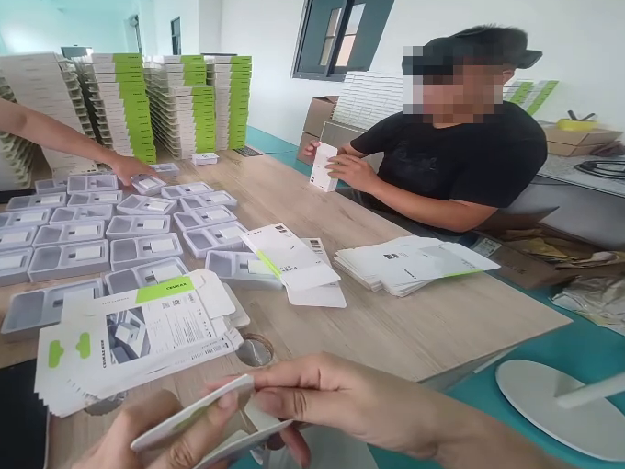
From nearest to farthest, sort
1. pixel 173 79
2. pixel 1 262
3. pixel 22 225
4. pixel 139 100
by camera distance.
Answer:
pixel 1 262
pixel 22 225
pixel 139 100
pixel 173 79

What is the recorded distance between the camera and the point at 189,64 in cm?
80.4

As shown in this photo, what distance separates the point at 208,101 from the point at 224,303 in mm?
911

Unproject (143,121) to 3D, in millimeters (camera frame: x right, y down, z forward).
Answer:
(-534, -492, 768)

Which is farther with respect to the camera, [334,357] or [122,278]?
[122,278]

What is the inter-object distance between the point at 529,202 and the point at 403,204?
1.441m

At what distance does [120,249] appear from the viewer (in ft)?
1.642

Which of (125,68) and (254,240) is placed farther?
(125,68)

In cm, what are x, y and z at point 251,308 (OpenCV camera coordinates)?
(-10.4, 16.2, 50.2)

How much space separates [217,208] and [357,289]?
14.88 inches

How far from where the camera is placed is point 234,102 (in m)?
0.989

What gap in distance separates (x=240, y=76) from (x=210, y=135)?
0.307 m

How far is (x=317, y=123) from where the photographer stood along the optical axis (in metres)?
2.446

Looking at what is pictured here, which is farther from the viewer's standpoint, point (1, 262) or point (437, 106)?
point (437, 106)

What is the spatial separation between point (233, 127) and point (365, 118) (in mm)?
1314

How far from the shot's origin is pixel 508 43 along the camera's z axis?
2.448ft

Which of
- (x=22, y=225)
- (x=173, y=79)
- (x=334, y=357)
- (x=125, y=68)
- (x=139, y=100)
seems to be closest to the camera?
(x=334, y=357)

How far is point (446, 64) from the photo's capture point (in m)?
0.796

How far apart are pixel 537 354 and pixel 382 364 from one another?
158.5 centimetres

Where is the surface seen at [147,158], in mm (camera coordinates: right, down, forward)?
(-569, -353, 865)

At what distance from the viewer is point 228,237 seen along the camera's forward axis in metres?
0.611

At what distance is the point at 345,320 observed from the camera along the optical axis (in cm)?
53.3

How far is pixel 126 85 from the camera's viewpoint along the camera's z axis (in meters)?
0.657
